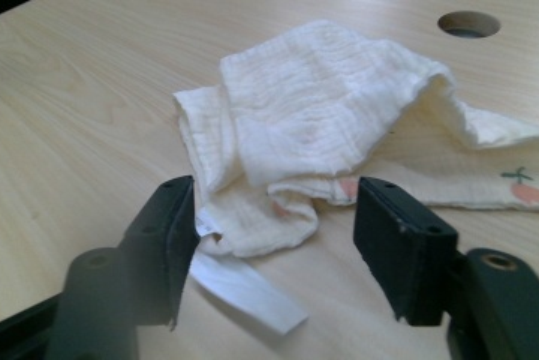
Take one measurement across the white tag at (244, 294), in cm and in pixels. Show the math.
Actual size ~ 2.1 cm
Opposite edges: (235, 309), (258, 274)
Apparent size = sqrt((258 - 235)**2 + (309 - 274)**2) = 42 px
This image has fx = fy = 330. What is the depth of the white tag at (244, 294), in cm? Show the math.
Depth = focal length * actual size / apparent size = 330 * 2.1 / 42 = 16.5 cm
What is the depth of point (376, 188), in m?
0.090
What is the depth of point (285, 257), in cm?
18.0
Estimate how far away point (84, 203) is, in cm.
22.4
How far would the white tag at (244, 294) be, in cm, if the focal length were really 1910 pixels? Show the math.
Depth = focal length * actual size / apparent size = 1910 * 2.1 / 42 = 95.5 cm
